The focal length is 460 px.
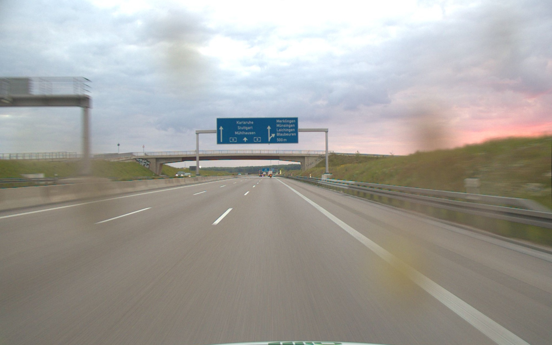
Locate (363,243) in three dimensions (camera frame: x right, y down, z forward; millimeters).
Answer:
(1843, 1549, 10294)

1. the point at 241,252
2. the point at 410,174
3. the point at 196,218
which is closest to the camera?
the point at 241,252

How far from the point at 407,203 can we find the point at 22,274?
57.5 ft

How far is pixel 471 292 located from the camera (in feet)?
19.9

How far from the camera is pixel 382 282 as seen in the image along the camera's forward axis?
6597mm

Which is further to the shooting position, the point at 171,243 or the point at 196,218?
the point at 196,218

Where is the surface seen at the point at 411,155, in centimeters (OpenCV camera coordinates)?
(1180, -124, 4186)

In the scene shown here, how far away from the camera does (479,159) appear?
80.5 feet

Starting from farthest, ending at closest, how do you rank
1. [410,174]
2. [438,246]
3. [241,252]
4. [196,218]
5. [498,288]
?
1. [410,174]
2. [196,218]
3. [438,246]
4. [241,252]
5. [498,288]

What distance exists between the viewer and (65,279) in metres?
6.69

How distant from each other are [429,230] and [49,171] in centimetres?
7063

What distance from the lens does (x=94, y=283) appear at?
6.46 meters

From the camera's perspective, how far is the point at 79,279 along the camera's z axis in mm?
6641

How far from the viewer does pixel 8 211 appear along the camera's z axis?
17.6 m

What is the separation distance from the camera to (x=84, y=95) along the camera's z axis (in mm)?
27966

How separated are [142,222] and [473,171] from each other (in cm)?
1672

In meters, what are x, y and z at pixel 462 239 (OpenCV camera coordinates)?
(4.33, 1.57, 11.06)

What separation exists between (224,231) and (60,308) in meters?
7.00

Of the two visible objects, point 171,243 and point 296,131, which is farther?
point 296,131

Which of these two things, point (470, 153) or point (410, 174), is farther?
point (410, 174)

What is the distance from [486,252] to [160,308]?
6647 millimetres

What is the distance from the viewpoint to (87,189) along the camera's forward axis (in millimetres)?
25891

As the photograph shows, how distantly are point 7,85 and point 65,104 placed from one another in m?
4.04
